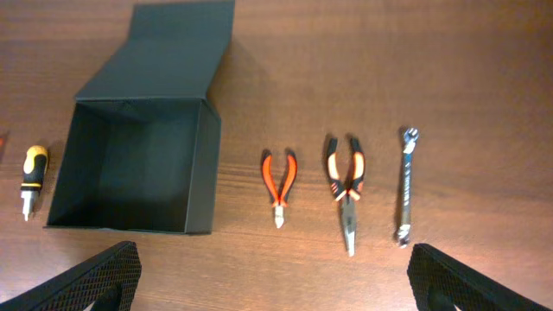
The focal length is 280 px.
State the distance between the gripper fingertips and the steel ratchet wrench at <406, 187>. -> ~35.6 centimetres
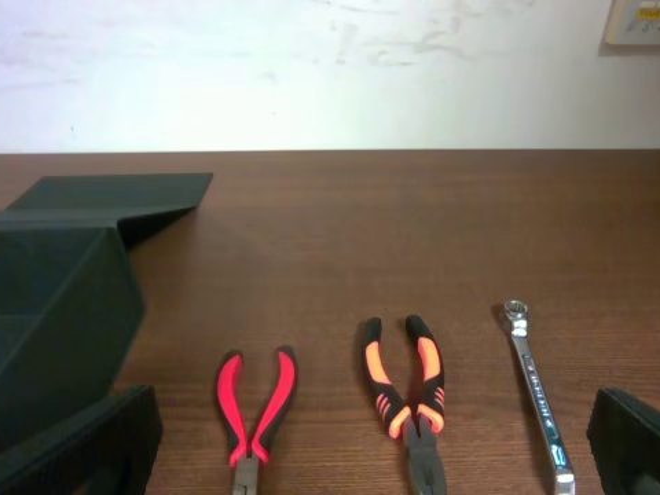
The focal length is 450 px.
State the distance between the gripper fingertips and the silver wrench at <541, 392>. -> ~22.6 centimetres
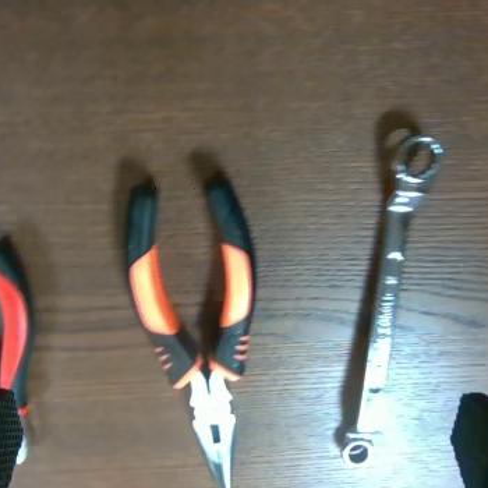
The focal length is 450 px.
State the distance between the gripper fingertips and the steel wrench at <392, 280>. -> ~13.0 centimetres
